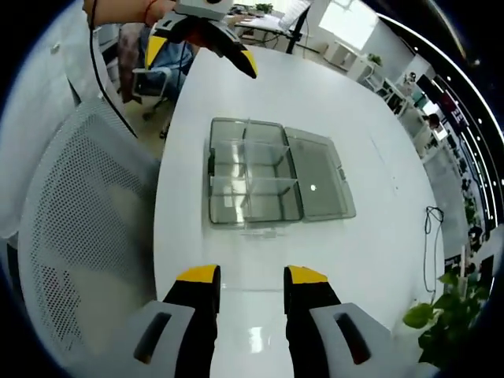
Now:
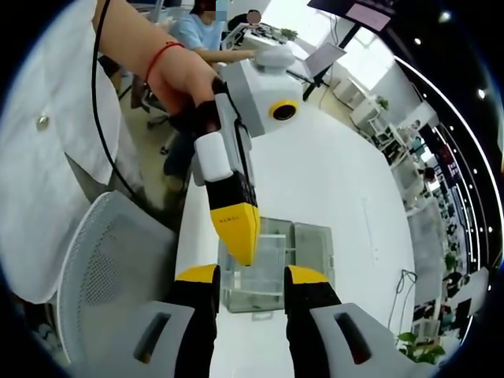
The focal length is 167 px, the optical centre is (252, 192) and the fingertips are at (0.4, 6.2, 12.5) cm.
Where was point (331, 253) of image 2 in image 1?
[340, 165]
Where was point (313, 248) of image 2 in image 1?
[315, 160]
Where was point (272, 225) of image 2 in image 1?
[257, 128]
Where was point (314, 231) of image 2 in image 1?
[313, 140]
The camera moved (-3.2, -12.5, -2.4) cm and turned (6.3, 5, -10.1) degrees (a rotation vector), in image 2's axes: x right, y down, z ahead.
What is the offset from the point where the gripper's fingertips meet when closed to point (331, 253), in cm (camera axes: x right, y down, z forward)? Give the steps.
Match in image 1: (340, 165)
Lens distortion: too large to triangulate
Depth ≈ 32.0 cm
Right of the camera ≈ 17.4 cm
Down from the camera ≈ 13.2 cm
Offset = (right, down, depth) − fingertips = (17.4, 13.2, 32.0) − (0.4, 6.2, 12.5) = (17.0, 7.0, 19.5) cm
Would closing now pinch that exact spot? no
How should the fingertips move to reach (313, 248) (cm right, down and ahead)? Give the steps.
Match in image 1: (315, 160)
Lens distortion: too large to triangulate
Depth ≈ 31.3 cm
Right of the camera ≈ 12.4 cm
Down from the camera ≈ 11.4 cm
Offset = (right, down, depth) − fingertips = (12.4, 11.4, 31.3) − (0.4, 6.2, 12.5) = (12.0, 5.2, 18.8) cm
Would closing now pinch that exact spot? no
